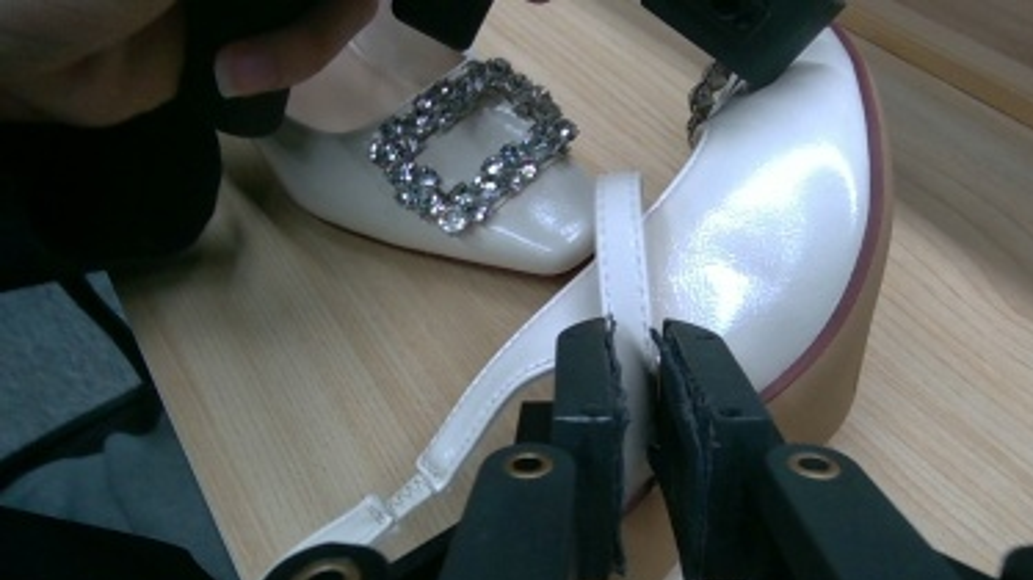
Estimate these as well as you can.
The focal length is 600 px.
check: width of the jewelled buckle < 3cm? no
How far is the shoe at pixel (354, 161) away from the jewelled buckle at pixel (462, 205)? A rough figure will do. 4cm
